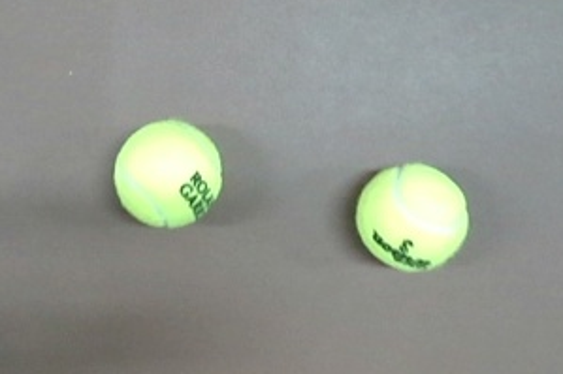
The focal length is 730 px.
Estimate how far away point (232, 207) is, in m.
0.497
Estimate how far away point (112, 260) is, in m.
0.504
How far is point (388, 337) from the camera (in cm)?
50.7
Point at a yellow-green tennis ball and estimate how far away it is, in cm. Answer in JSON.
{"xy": [170, 166], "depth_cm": 43.5}
